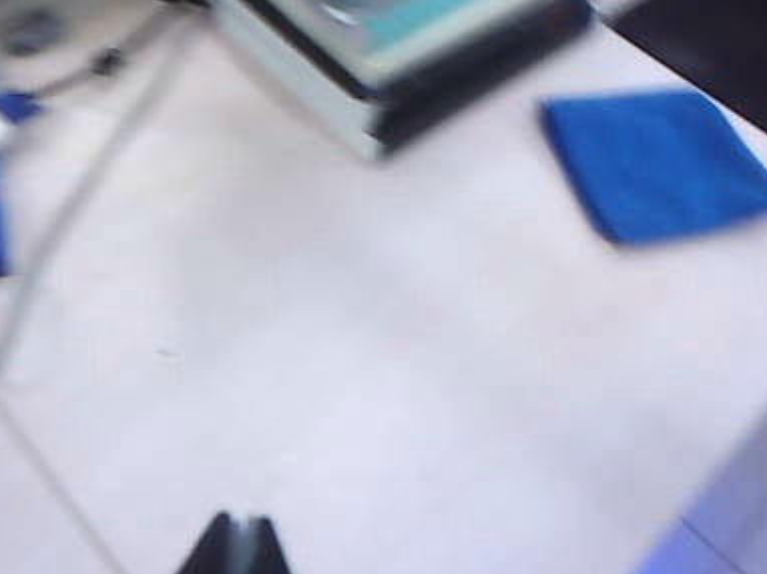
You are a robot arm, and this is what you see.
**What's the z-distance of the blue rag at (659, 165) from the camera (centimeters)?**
The camera sees the blue rag at (659, 165) at a depth of 75.6 centimeters.

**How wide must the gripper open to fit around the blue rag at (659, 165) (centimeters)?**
The physical width of the blue rag at (659, 165) comes out to 16.5 centimeters.

